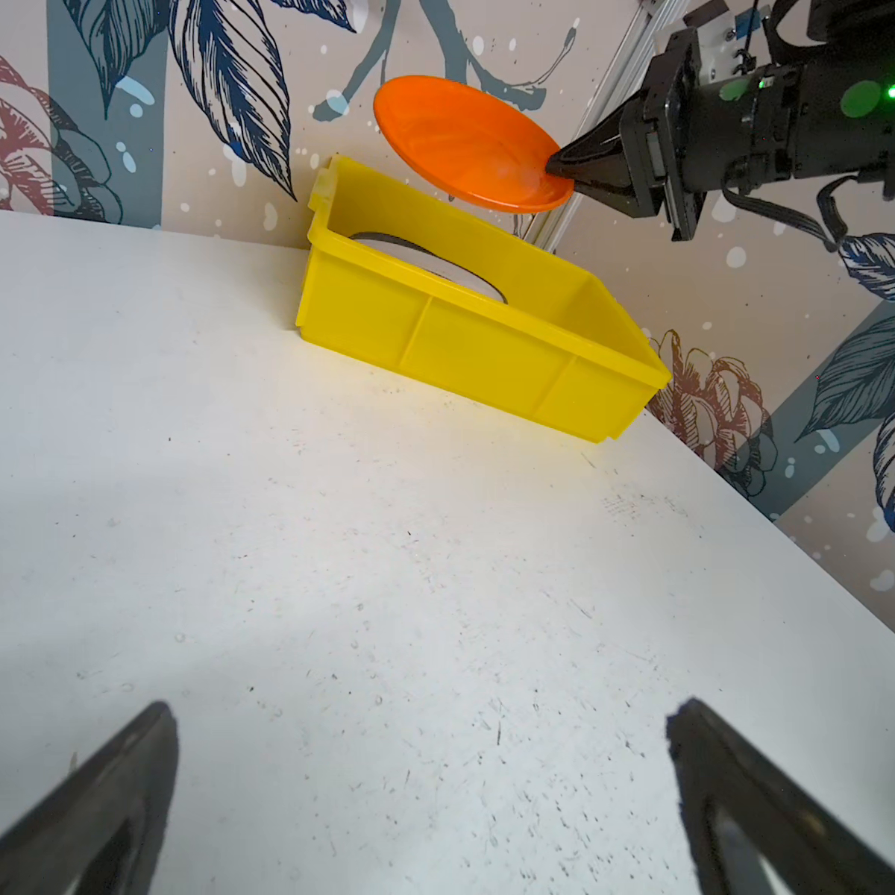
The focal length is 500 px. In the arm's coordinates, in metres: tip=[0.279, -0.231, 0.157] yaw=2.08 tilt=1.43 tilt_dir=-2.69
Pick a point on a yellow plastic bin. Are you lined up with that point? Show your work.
Yellow plastic bin: at (552, 356)
Where the gripper would land if lowered straight down: below the picture
Gap right in the picture ≈ 0.158 m
Gap up in the picture ≈ 0.373 m
Picture right, in the arm's axes = (cos(yaw), sin(yaw)) = (cos(2.08), sin(2.08)) = (-0.487, 0.873)
Picture up, in the arm's axes = (-sin(yaw), cos(yaw)) = (-0.873, -0.487)
Move = gap right × picture right + gap up × picture up = 0.158 × (-0.487, 0.873) + 0.373 × (-0.873, -0.487) = (-0.403, -0.044) m
New position = tip + move = (0.279, -0.231) + (-0.403, -0.044) = (-0.124, -0.275) m
Length of the move = √((-0.403)² + (-0.044)²) = 0.405 m
Lined up (within 0.02 m)? 0.405 ≥ 0.02, so no
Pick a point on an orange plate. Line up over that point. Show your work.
Orange plate: at (472, 144)
Where the gripper would land if lowered straight down: below the picture
Gap right in the picture ≈ 0.016 m
Gap up in the picture ≈ 0.362 m
Picture right, in the arm's axes = (cos(yaw), sin(yaw)) = (cos(2.08), sin(2.08)) = (-0.487, 0.873)
Picture up, in the arm's axes = (-sin(yaw), cos(yaw)) = (-0.873, -0.487)
Move = gap right × picture right + gap up × picture up = 0.016 × (-0.487, 0.873) + 0.362 × (-0.873, -0.487) = (-0.324, -0.162) m
New position = tip + move = (0.279, -0.231) + (-0.324, -0.162) = (-0.045, -0.393) m
Length of the move = √((-0.324)² + (-0.162)²) = 0.362 m
Lined up before the move (within 0.02 m)? 0.362 ≥ 0.02, so no
